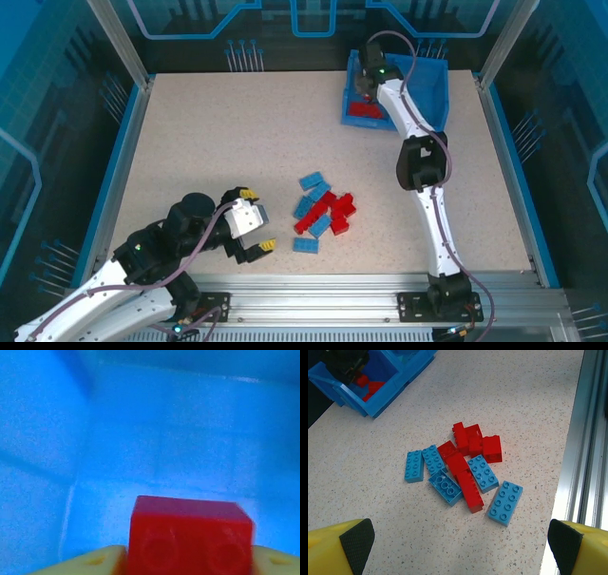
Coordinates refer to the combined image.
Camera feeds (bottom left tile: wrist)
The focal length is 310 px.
Compute the depth of the held red brick @ (191, 561) in camera coordinates. Round it. -> 0.08 m
